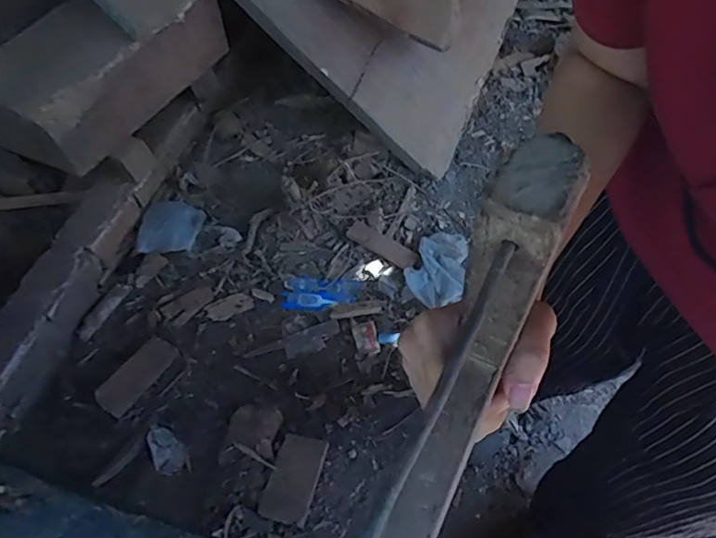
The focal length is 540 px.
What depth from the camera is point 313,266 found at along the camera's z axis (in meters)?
1.434

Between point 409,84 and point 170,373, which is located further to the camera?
point 409,84

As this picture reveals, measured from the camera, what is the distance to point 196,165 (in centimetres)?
160.5

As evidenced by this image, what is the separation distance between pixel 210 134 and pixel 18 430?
0.872m

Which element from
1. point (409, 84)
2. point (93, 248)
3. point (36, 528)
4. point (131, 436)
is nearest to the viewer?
point (36, 528)

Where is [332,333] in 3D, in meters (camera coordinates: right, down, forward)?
(-0.054, 0.154, 1.323)

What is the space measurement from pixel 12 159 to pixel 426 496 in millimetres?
1587

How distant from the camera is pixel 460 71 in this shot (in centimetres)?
163.2

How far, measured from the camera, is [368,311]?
134.6cm

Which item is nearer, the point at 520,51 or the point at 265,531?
the point at 265,531

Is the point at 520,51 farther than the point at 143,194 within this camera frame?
Yes

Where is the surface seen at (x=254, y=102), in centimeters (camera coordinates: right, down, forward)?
(-30.5, -51.1, 173.9)

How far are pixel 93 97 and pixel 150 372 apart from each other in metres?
0.618

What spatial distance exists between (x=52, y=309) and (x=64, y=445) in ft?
0.960

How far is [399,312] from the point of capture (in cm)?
134.7

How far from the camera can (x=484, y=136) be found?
5.368ft

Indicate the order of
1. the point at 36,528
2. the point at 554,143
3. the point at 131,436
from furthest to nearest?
1. the point at 131,436
2. the point at 36,528
3. the point at 554,143

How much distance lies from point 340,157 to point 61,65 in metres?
0.647

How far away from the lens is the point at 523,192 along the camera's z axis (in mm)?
140

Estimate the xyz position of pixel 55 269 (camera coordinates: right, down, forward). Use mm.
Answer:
(-670, 0, 1348)

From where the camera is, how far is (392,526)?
0.208 metres

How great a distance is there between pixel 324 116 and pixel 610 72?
4.583 feet

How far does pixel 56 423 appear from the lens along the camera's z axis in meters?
1.290
